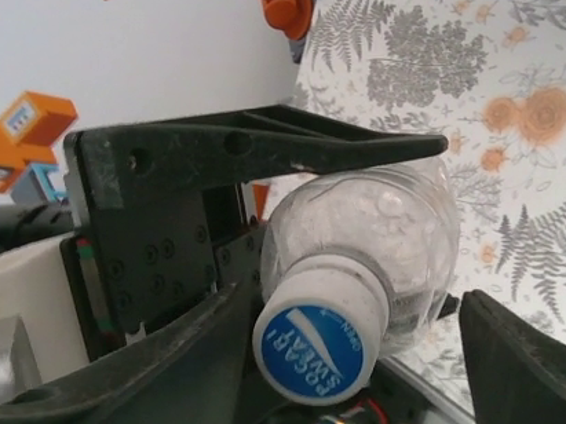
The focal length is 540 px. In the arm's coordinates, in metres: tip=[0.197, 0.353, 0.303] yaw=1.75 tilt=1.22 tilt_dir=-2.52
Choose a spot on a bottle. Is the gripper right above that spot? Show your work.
Bottle: pixel (361, 244)
Where the gripper would land: (394, 298)
Gap right in the picture ≈ -0.005 m
Gap up in the picture ≈ 0.015 m
Picture right, in the arm's axes = (cos(yaw), sin(yaw)) = (cos(1.75), sin(1.75)) = (-0.178, 0.984)
Picture up, in the arm's axes = (-sin(yaw), cos(yaw)) = (-0.984, -0.178)
Move = gap right × picture right + gap up × picture up = -0.005 × (-0.178, 0.984) + 0.015 × (-0.984, -0.178) = (-0.014, -0.008) m
New position = tip + move = (0.197, 0.353) + (-0.014, -0.008) = (0.183, 0.345) m
Distance to move = √((-0.014)² + (-0.008)²) = 0.016 m
Lined up (within 0.02 m)? 0.016 < 0.02, so yes
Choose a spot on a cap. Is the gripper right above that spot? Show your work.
Cap: pixel (318, 332)
Where the gripper would land: (394, 298)
Gap right in the picture ≈ 0.017 m (measured in the arm's xy plane; from this camera angle, the point appears left of the landing spot)
Gap up in the picture ≈ -0.009 m
Picture right, in the arm's axes = (cos(yaw), sin(yaw)) = (cos(1.75), sin(1.75)) = (-0.178, 0.984)
Picture up, in the arm's axes = (-sin(yaw), cos(yaw)) = (-0.984, -0.178)
Move = gap right × picture right + gap up × picture up = 0.017 × (-0.178, 0.984) + (-0.009) × (-0.984, -0.178) = (0.006, 0.018) m
New position = tip + move = (0.197, 0.353) + (0.006, 0.018) = (0.203, 0.371) m
Distance to move = √(0.006² + 0.018²) = 0.019 m
Lined up (within 0.02 m)? 0.019 < 0.02, so yes
